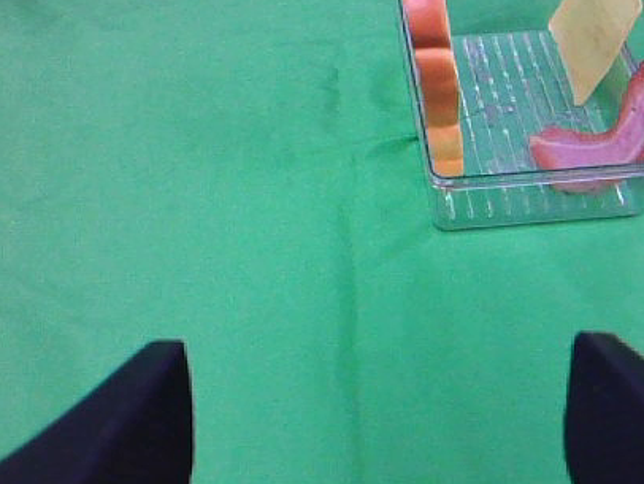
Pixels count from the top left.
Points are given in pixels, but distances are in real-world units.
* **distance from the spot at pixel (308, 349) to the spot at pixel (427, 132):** 136 mm
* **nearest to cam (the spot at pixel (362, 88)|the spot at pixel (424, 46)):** the spot at pixel (424, 46)
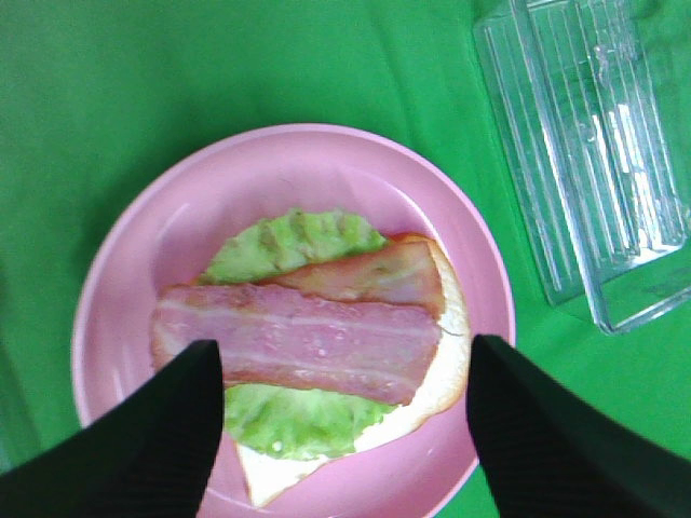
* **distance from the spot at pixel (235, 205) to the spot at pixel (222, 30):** 83 mm
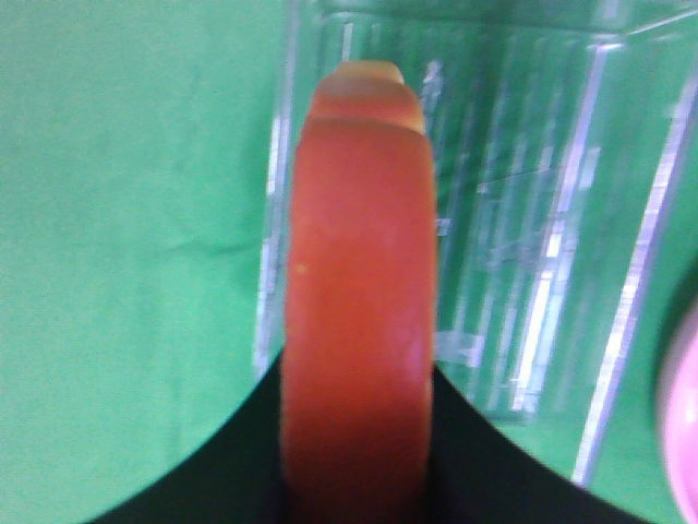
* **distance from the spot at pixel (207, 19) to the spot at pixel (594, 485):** 293 mm
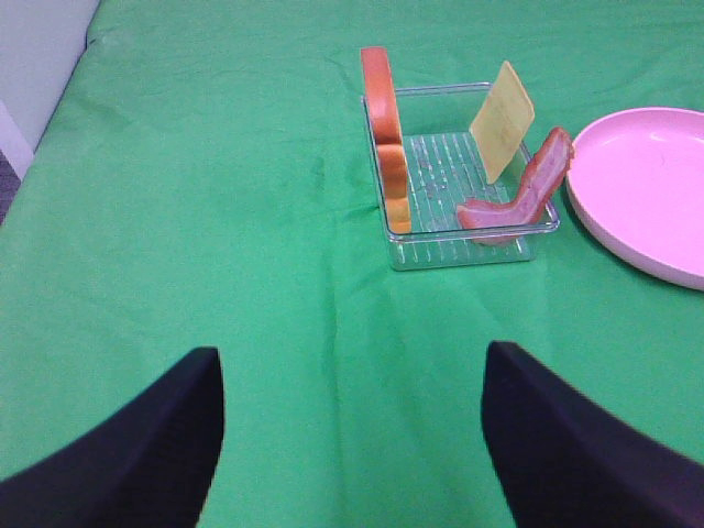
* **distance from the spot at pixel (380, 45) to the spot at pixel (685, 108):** 347 mm
